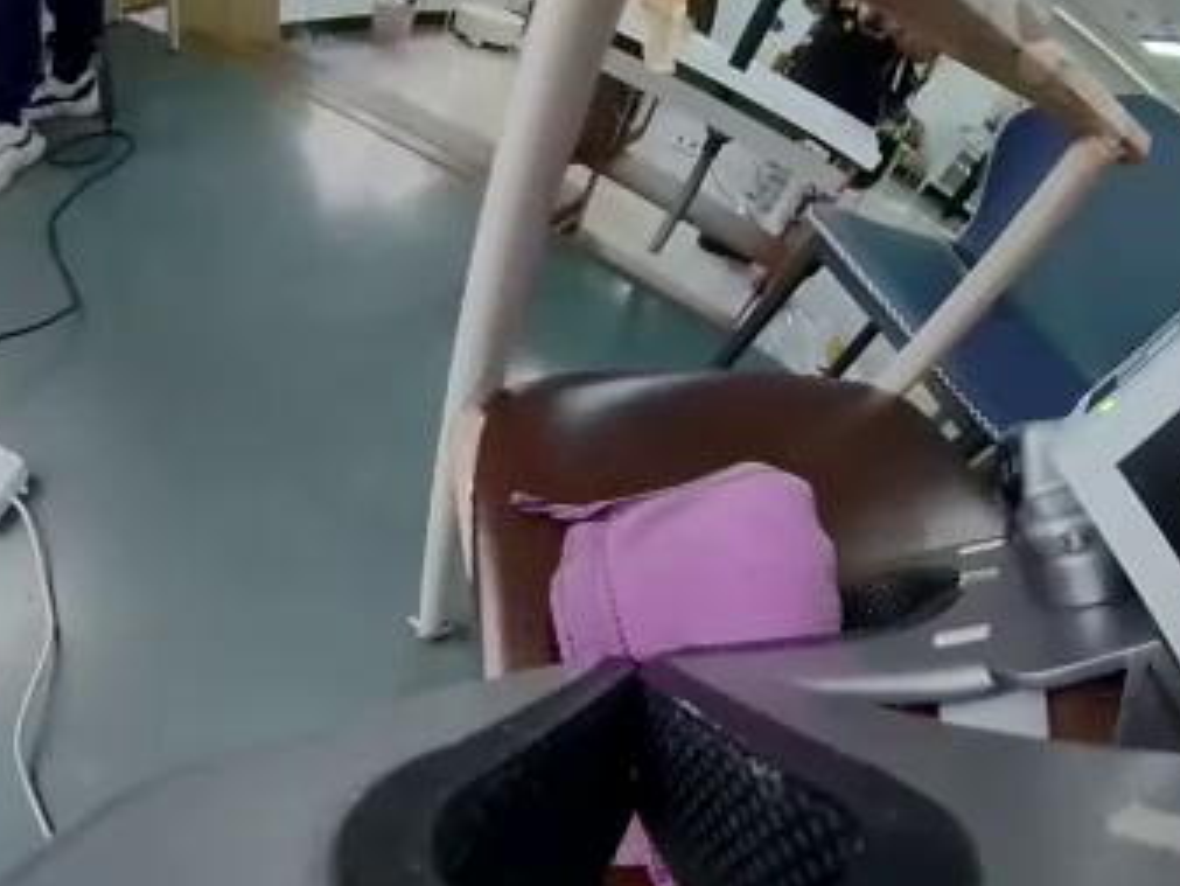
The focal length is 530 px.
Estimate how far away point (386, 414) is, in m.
0.678
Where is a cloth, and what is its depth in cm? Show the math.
Location: (730, 558)
Edges: (553, 585), (827, 543)
Apparent size = √((827 - 553)² + (585 - 543)²) = 277 px
Actual size ≈ 8.9 cm
Depth = focal length × actual size / apparent size = 530 × 8.9 / 277 = 17.0 cm
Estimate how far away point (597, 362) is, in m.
0.929
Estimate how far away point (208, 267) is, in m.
0.721
